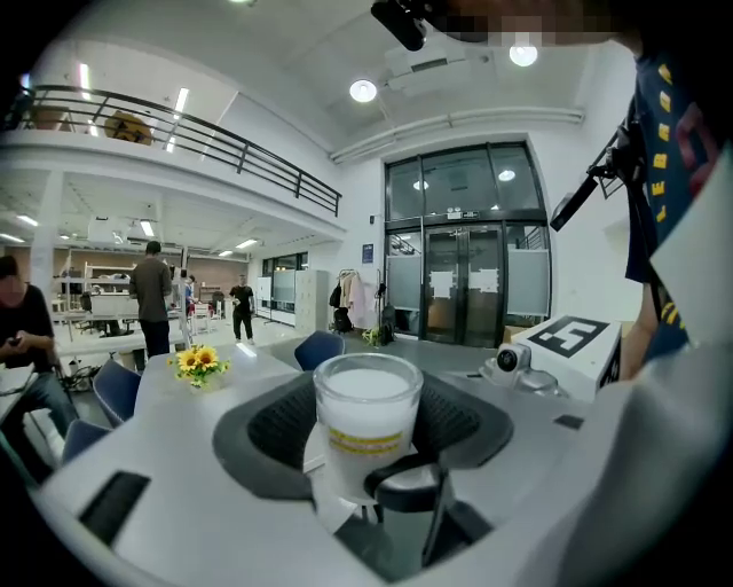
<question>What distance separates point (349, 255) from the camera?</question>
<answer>4.29 m.</answer>
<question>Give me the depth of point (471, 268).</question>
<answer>3.18 m.</answer>
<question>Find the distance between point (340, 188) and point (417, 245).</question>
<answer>2.74 m.</answer>
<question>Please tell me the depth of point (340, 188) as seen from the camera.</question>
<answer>4.46 m.</answer>
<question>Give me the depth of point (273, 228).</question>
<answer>3.71 m.</answer>
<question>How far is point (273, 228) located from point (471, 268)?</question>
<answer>4.50 m.</answer>
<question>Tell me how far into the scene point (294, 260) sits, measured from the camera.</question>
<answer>5.83 m.</answer>
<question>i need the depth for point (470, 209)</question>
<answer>3.18 m.</answer>
